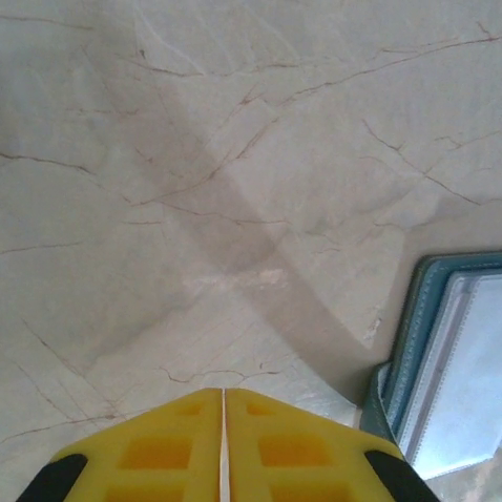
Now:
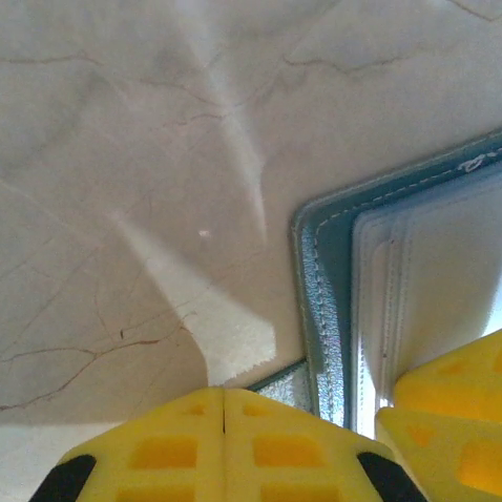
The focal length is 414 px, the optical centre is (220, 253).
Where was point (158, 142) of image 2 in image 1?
[307, 261]
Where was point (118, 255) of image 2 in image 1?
[272, 319]
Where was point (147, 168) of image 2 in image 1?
[299, 274]
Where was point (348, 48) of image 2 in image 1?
[405, 218]
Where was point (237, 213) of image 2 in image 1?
[336, 300]
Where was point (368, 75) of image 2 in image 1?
[413, 230]
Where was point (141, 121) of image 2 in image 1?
[302, 250]
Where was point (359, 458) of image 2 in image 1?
on the gripper
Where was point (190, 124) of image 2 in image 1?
[323, 253]
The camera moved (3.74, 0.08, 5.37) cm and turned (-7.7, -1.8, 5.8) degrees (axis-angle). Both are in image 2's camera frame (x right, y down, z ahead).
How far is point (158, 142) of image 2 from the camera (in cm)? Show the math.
Match in image 1: (307, 261)
Lens distortion: small
Corrected for the turn = (307, 261) rotated by (7.7, 1.8, -5.8) degrees = (319, 195)
Shift in x = 319 - 158 = 161 px
Pixels from centre = 319 - 220 = 99 px
Depth = (focal length * move right - pixels from centre * move ahead) / shift = (414 * 3.74 - 99 * 5.37) / 161 = (1548.36 - 531.63) / 161 = 1016.73 / 161 = 6.3 cm
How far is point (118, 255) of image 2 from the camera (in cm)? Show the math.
Match in image 1: (272, 319)
Lens distortion: small
Corrected for the turn = (272, 319) rotated by (7.7, 1.8, -5.8) degrees = (288, 257)
Shift in x = 288 - 118 = 170 px
Pixels from centre = 288 - 220 = 68 px
Depth = (focal length * move right - pixels from centre * move ahead) / shift = (414 * 3.74 - 68 * 5.37) / 170 = (1548.36 - 365.16) / 170 = 1183.2 / 170 = 7.0 cm
